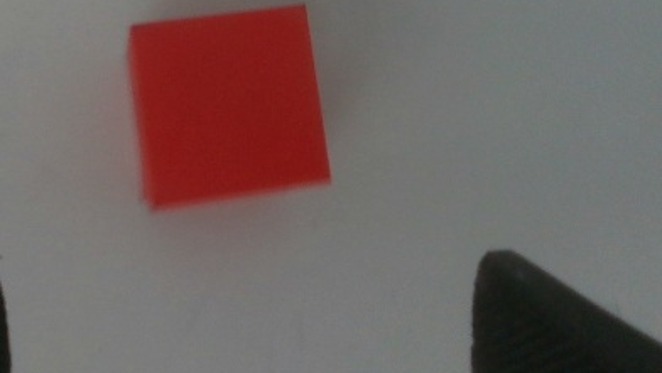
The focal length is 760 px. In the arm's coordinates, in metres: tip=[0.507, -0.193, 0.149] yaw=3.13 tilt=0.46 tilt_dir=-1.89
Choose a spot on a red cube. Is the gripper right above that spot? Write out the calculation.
Red cube: pixel (222, 66)
Spot straight below the gripper: (176, 230)
Offset right in the image ≈ 0.011 m
Offset up in the image ≈ 0.048 m
Image right, in the arm's axes = (cos(yaw), sin(yaw)) = (cos(3.13), sin(3.13)) = (-1.000, 0.012)
Image up, in the arm's axes = (-sin(yaw), cos(yaw)) = (-0.012, -1.000)
Move = offset right · image right + offset up · image up = 0.011 · (-1.000, 0.012) + 0.048 · (-0.012, -1.000) = (-0.012, -0.048) m
Goal = tip + move = (0.507, -0.193) + (-0.012, -0.048) = (0.495, -0.241) m
Length of the move = √((-0.012)² + (-0.048)²) = 0.049 m
Lined up (within 0.02 m)? 0.049 ≥ 0.02, so no
